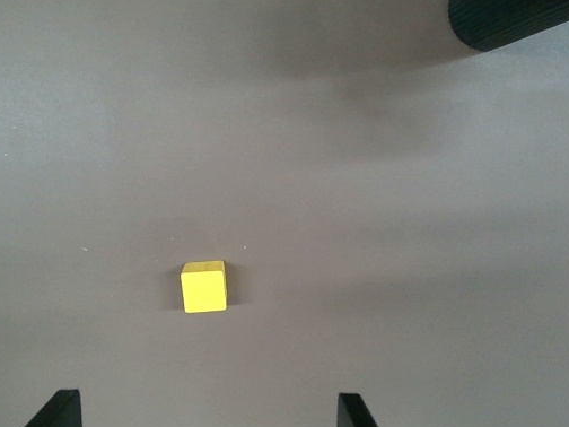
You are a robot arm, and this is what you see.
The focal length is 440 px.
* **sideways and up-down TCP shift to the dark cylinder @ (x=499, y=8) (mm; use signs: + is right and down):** 253, -250
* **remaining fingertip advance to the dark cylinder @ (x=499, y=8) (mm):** 267
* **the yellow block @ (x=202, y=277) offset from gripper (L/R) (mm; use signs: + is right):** -31
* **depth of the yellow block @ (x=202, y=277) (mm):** 505
